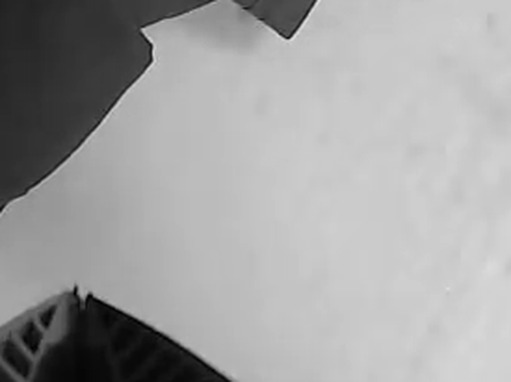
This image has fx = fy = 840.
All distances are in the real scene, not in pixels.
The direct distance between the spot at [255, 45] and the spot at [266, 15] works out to 0.9in.
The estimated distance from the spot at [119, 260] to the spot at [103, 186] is 1.1in.
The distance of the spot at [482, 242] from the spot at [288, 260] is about 2.4in.
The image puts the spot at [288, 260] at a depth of 11.4in.
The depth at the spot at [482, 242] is 11.2in.
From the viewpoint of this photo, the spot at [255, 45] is 11.3in away.
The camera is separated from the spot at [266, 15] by 10.5in.
